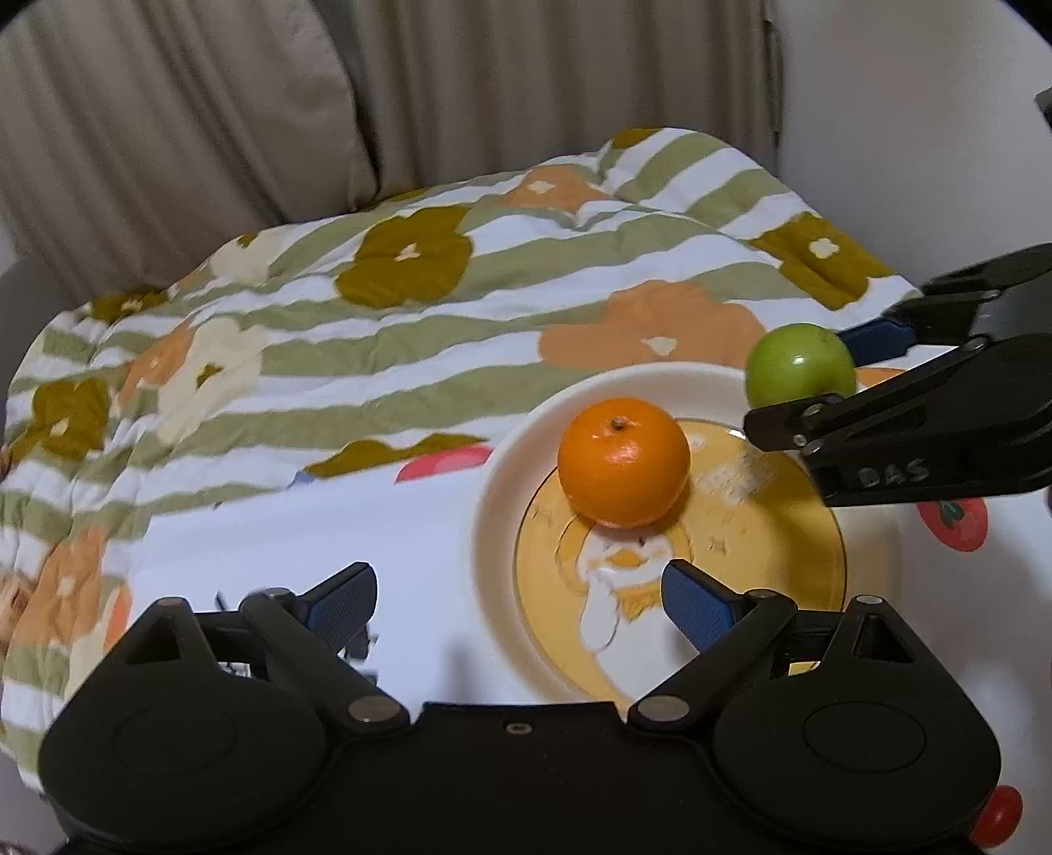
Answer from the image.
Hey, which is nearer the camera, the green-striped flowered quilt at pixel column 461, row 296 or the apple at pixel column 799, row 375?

The apple, by the look of it.

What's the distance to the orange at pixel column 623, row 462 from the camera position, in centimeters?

Its depth is about 20.8 centimeters.

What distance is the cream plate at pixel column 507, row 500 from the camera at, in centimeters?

Around 23.7 centimeters.

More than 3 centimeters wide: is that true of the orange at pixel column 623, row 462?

Yes

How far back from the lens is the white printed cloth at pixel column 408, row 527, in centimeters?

Somewhere near 26.4 centimeters.

